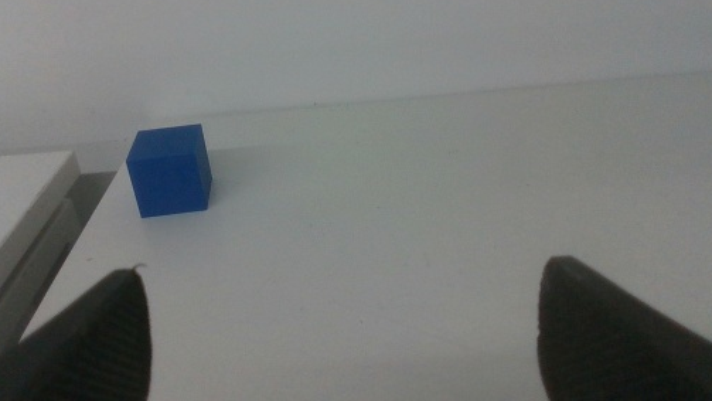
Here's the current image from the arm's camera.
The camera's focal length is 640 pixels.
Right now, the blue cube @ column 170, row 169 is 366 millimeters from the gripper tips.
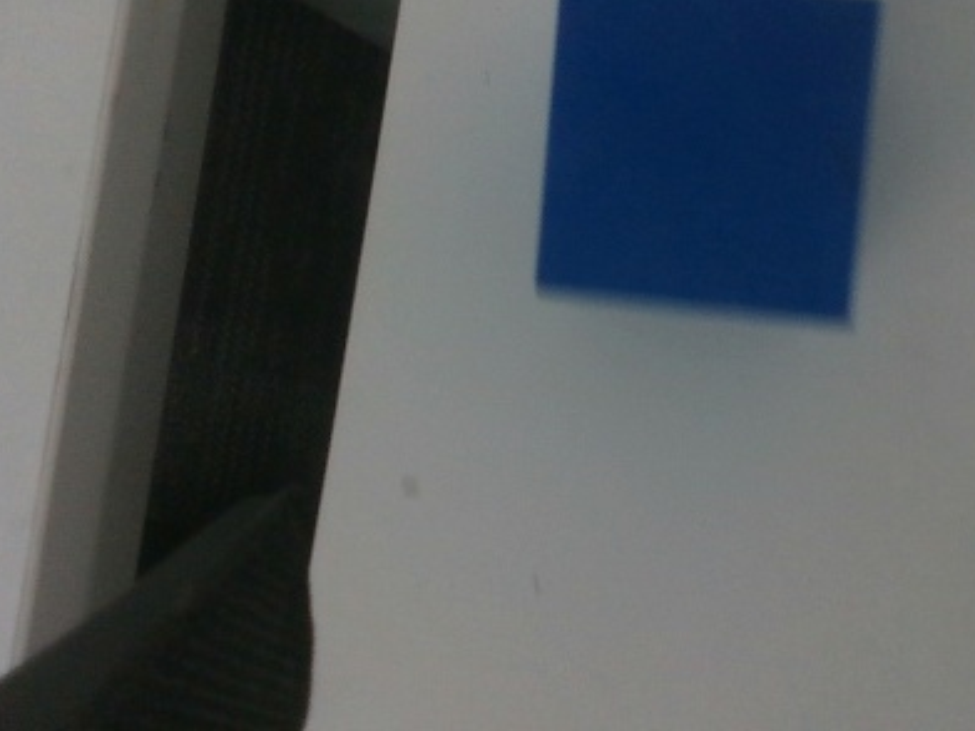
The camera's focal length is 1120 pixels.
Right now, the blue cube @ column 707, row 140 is 84 millimeters from the gripper tips.
